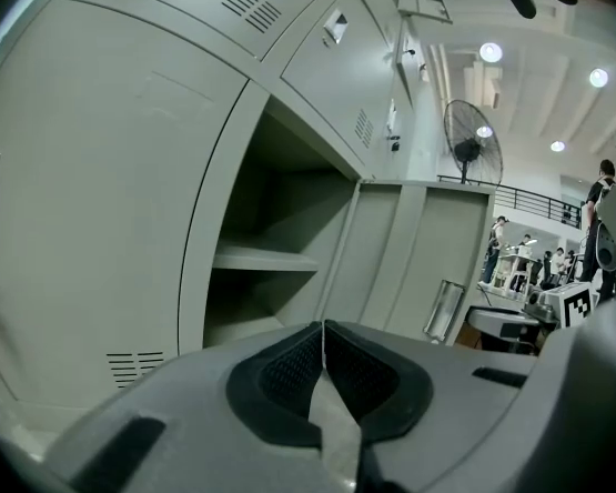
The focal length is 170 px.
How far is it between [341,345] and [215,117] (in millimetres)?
211

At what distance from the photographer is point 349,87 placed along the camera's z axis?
0.230m

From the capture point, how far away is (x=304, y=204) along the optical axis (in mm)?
448

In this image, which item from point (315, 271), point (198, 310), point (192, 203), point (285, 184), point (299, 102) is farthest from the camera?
point (285, 184)

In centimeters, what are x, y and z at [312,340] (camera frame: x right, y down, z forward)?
(0.2, 5.6, 9.4)

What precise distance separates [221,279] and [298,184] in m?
0.409

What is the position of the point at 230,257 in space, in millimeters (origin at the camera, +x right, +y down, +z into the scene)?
(-112, 16, 232)

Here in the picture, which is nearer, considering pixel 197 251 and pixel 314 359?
pixel 314 359

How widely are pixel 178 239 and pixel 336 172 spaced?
1.191 ft

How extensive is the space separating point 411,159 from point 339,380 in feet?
2.549

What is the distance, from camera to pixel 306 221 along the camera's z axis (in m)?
0.440

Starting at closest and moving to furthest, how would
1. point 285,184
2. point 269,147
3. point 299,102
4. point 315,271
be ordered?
point 299,102 → point 269,147 → point 315,271 → point 285,184

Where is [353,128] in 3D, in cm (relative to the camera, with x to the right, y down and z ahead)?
(8.4, -22.4, 27.0)

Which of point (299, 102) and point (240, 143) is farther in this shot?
point (299, 102)

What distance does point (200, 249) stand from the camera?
0.494ft

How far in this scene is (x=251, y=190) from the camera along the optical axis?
0.527 m

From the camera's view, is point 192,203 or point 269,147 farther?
point 269,147

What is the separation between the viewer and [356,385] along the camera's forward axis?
0.071 meters

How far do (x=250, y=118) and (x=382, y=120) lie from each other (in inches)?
14.46

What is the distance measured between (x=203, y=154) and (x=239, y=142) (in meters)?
0.039

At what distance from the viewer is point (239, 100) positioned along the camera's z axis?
0.131m

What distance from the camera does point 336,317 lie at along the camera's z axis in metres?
0.367

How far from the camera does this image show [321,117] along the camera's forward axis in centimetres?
21.0
